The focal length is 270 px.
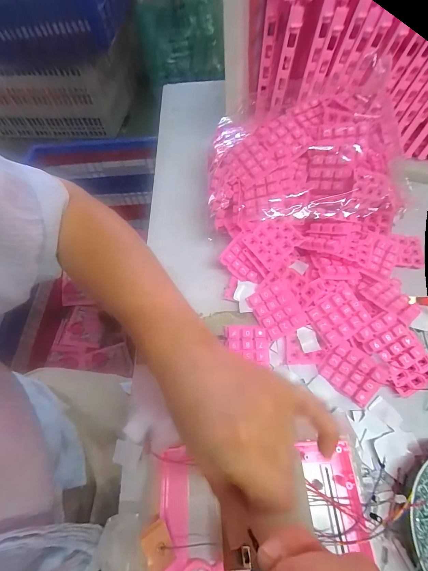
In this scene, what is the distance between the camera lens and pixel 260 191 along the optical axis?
1.111ft

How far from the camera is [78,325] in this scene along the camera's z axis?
39.47 inches

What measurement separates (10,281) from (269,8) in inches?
17.69

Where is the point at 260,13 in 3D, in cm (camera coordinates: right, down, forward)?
(6.8, -39.7, 39.4)

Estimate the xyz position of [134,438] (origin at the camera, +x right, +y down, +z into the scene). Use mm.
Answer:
(-83, 159, 280)

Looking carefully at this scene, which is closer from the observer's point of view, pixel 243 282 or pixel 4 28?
pixel 243 282

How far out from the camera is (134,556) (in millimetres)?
210

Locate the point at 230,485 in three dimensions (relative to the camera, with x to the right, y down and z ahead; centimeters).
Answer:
(1.0, 12.7, 17.1)

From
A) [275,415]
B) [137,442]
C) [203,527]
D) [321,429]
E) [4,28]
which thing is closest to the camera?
[275,415]

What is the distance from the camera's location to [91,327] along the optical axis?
1002mm

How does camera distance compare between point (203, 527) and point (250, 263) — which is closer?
point (203, 527)

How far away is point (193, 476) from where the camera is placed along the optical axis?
24.2 cm

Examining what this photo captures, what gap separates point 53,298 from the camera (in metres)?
1.028

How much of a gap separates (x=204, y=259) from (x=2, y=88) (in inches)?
71.91

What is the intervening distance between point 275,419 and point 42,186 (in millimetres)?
267

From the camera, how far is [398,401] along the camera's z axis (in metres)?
0.286

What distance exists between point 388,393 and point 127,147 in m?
1.004

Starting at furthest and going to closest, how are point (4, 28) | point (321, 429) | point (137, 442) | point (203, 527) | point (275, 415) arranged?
1. point (4, 28)
2. point (137, 442)
3. point (203, 527)
4. point (321, 429)
5. point (275, 415)

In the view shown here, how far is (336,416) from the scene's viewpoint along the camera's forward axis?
0.908ft

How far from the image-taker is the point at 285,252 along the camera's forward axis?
0.330m

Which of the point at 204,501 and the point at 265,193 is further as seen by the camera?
the point at 265,193

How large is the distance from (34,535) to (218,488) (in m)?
0.132

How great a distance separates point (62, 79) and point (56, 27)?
0.223 metres
